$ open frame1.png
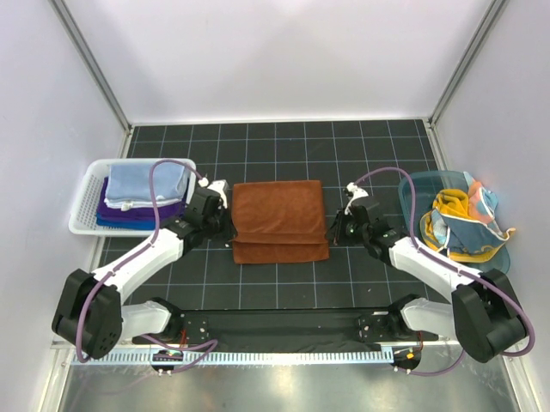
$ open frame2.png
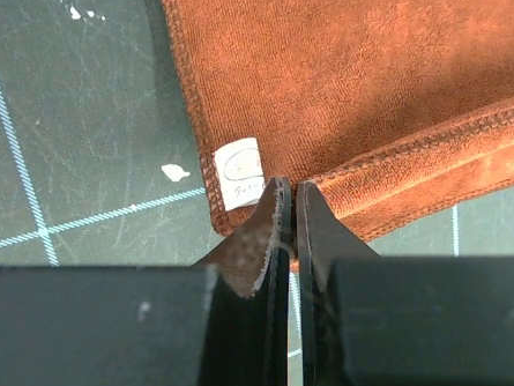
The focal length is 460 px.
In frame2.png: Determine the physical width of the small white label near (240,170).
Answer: 0.019 meters
